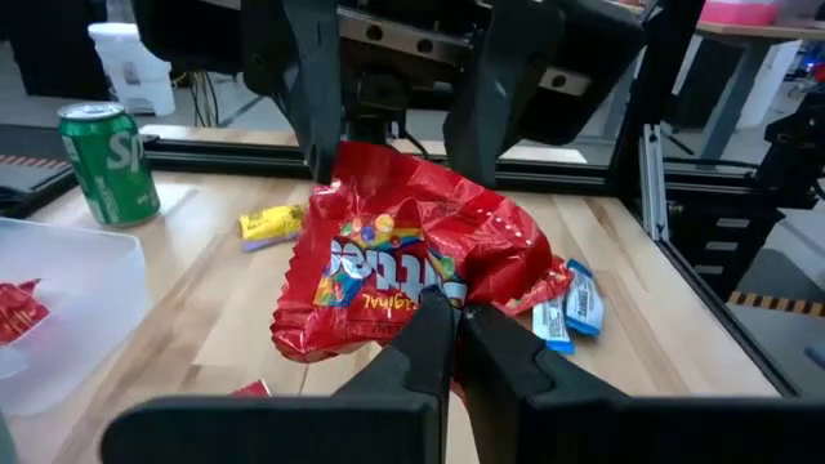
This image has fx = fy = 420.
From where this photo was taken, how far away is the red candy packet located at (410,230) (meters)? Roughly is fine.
I'd say 0.11m.
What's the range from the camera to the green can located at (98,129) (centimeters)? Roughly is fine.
It's 40cm away.
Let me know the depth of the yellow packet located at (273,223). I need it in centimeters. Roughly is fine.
Approximately 45cm.
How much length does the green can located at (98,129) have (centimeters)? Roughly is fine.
Somewhere around 12cm.
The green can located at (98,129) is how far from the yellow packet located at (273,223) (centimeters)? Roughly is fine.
18cm
